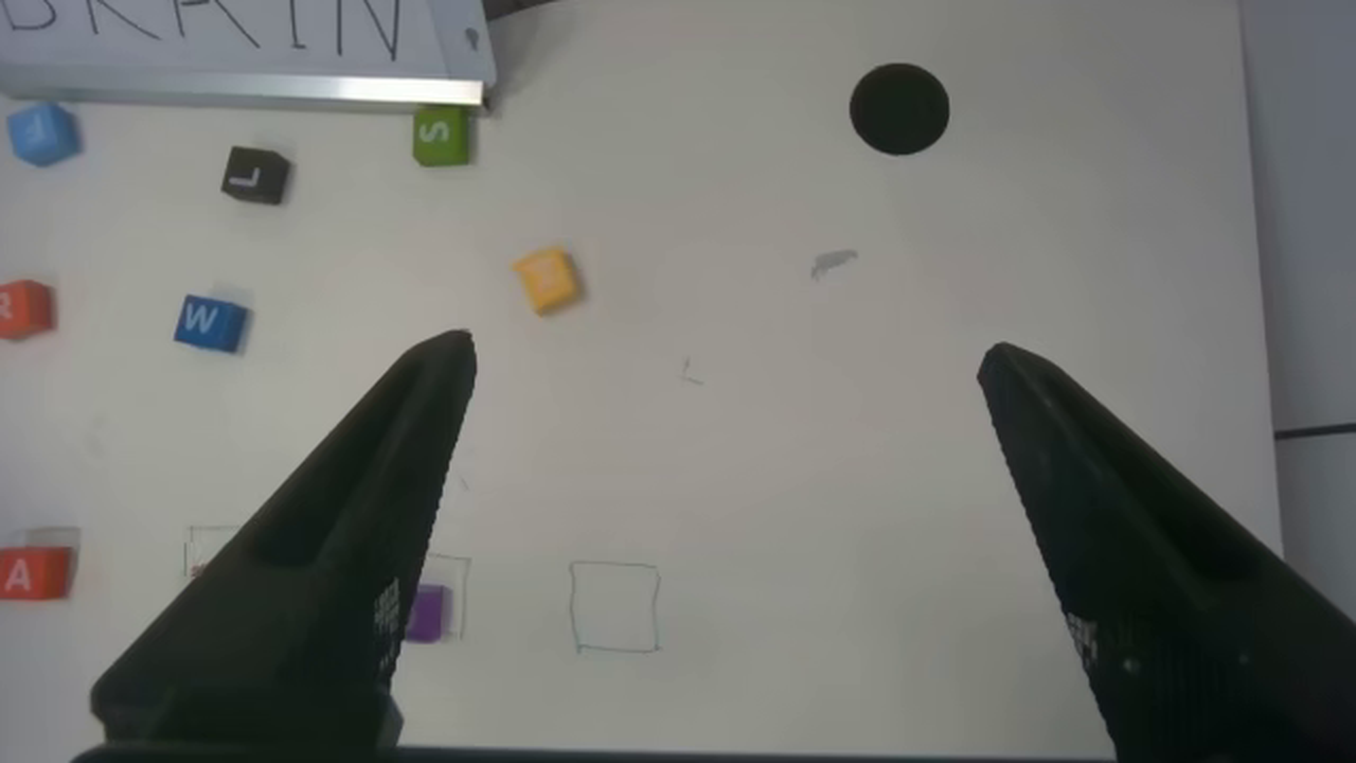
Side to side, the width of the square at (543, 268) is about 2.9cm.
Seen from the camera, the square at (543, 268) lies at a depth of 39.5cm.
